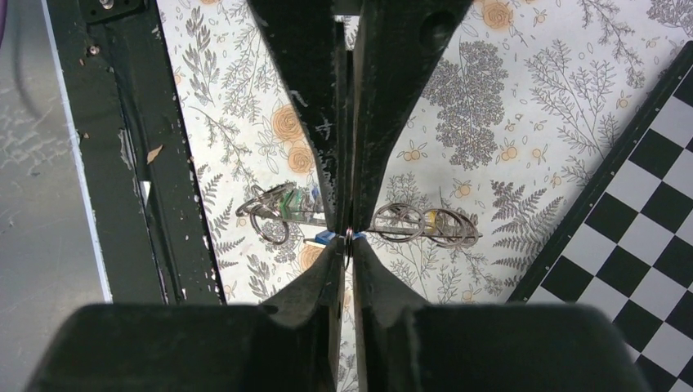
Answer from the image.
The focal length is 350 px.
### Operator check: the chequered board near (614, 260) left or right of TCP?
Right, I think.

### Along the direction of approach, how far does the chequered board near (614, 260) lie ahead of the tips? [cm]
Looks like 8 cm.

